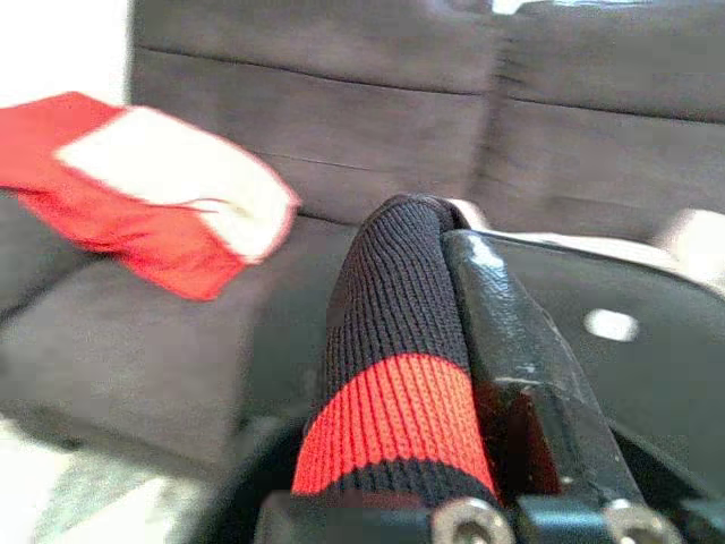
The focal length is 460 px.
Of the two, pixel x=128, y=74 and pixel x=77, y=137, the farther is pixel x=128, y=74.
Of the two, pixel x=389, y=28 and pixel x=675, y=292, the farther is pixel x=389, y=28.
Of the two, pixel x=129, y=159 and pixel x=677, y=280, the farther is pixel x=129, y=159.
From the viewpoint of this photo, pixel x=465, y=367 is 62 mm away.
